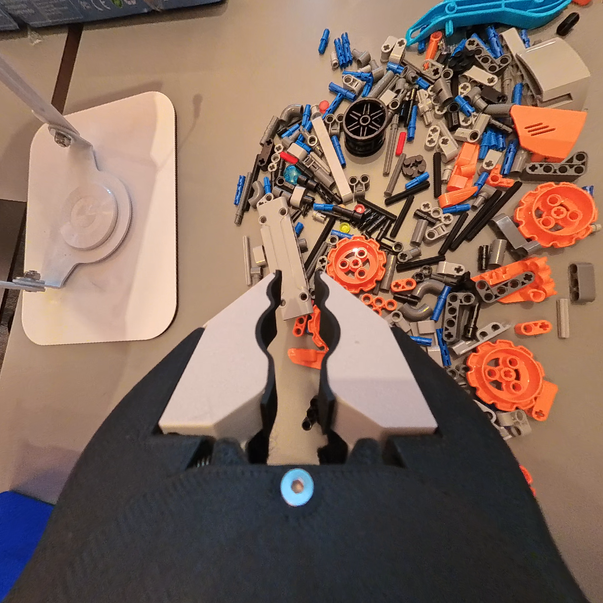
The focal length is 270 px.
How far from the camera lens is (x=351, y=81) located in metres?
0.20

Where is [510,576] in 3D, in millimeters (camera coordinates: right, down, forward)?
(31, 41, 39)

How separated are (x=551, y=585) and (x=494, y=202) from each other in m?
0.19

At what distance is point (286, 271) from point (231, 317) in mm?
94

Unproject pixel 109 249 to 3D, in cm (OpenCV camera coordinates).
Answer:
(-16.8, -4.6, 23.2)

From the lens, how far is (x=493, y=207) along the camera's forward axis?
17.3 cm

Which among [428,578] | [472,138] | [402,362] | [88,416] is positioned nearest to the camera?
[428,578]

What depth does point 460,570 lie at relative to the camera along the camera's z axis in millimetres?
40

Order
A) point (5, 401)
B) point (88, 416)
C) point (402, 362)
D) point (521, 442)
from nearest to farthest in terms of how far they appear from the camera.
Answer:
point (402, 362) → point (521, 442) → point (88, 416) → point (5, 401)

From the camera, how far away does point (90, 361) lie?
0.24m

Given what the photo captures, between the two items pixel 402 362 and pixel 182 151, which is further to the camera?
pixel 182 151

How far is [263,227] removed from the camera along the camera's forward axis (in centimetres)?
19.7

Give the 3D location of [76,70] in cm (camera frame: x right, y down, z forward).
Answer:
(-23.1, -23.8, 27.2)

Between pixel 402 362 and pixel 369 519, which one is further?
pixel 402 362

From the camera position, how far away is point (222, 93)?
232 millimetres

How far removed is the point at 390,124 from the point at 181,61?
0.670 feet

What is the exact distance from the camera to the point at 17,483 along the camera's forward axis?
240mm

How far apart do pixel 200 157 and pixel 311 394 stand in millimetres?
218

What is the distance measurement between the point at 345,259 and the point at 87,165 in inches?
10.12

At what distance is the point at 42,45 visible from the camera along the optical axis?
287 millimetres

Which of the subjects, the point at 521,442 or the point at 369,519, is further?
the point at 521,442

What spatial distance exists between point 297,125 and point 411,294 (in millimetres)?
157

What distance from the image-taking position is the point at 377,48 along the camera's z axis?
0.673 ft
